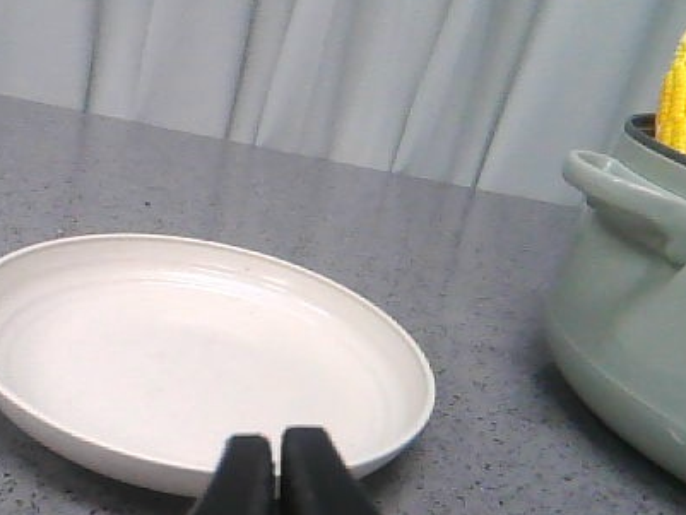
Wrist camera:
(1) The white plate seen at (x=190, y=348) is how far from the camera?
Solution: 373 mm.
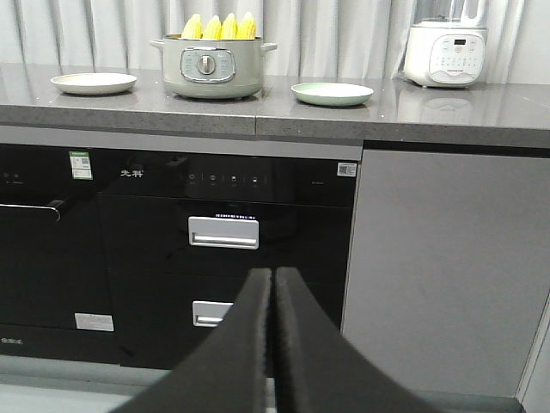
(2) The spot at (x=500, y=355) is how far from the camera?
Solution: 1079 mm.
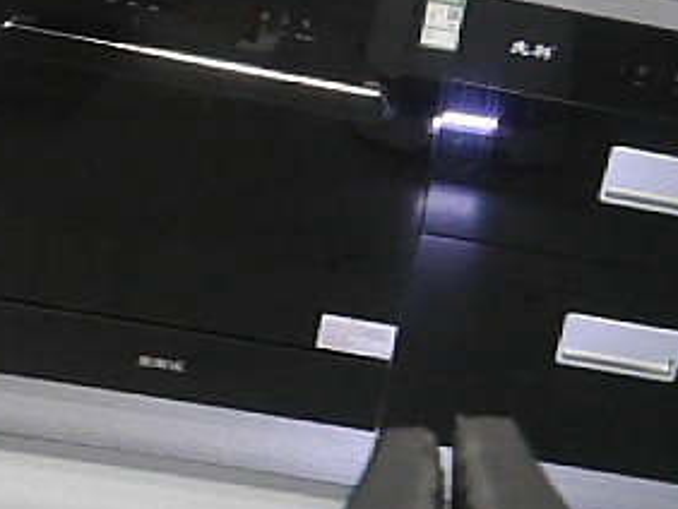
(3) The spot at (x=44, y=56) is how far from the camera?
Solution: 1409 mm.
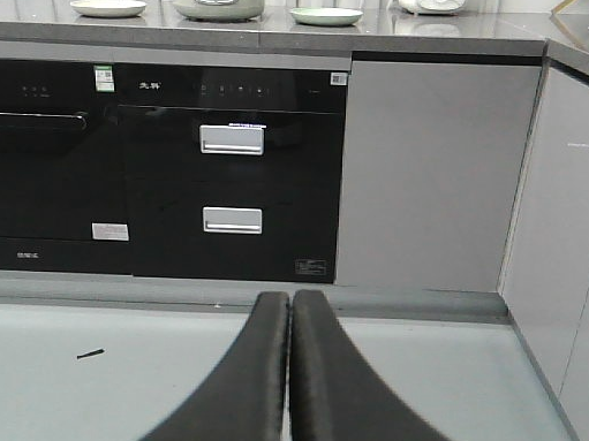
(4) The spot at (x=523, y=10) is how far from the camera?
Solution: 1908 mm.
